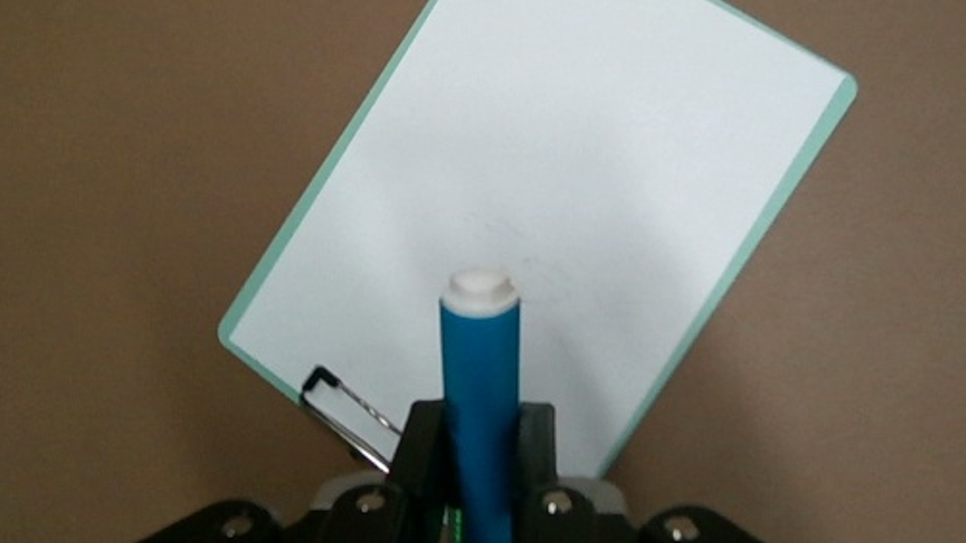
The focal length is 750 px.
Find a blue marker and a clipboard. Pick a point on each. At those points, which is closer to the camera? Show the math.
Blue marker: at (482, 297), depth: about 14.6 cm
Clipboard: at (584, 128), depth: about 39.8 cm
Comparison: 14.6 < 39.8
Closer: blue marker
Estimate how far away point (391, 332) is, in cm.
40.6
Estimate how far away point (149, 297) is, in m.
0.437
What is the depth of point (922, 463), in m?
0.353
